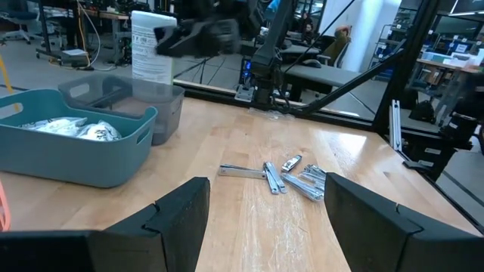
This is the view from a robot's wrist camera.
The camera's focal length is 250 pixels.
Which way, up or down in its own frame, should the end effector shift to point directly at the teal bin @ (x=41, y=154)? down
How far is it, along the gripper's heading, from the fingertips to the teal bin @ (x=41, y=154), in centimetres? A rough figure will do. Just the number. 17
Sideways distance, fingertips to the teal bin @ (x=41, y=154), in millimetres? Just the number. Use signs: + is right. -257
